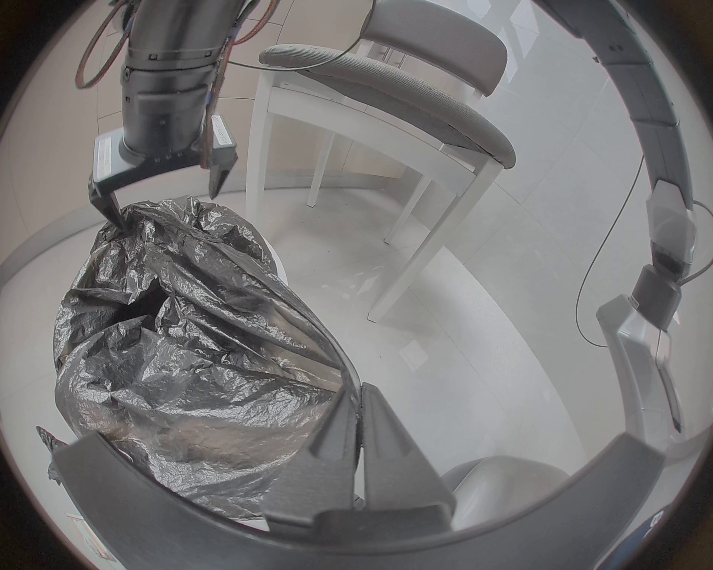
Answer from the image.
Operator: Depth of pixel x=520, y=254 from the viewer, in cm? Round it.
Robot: Around 68 centimeters
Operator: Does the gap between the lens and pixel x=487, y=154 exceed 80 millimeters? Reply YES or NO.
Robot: YES
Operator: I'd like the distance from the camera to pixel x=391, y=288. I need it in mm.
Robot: Around 403 millimeters
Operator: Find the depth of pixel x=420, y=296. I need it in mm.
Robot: Around 628 millimeters
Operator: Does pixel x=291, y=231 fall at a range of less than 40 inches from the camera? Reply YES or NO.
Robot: YES
